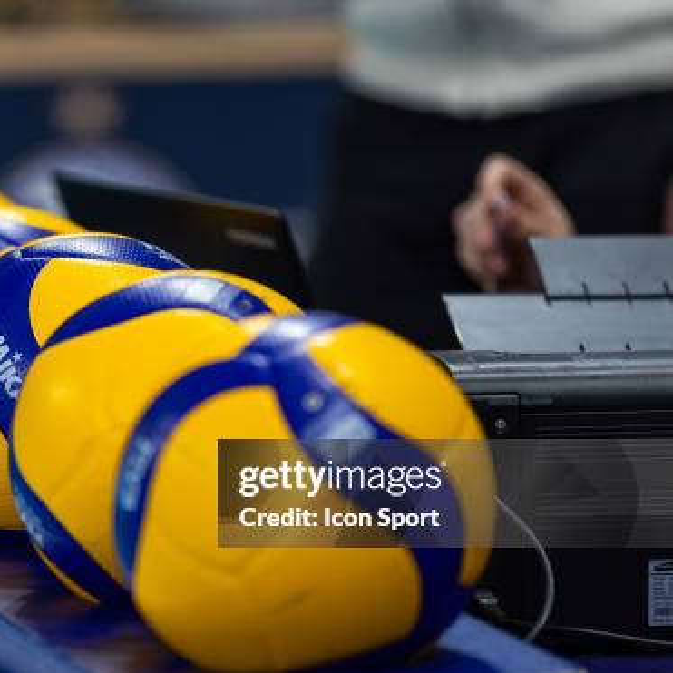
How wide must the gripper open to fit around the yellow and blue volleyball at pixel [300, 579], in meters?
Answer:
0.20
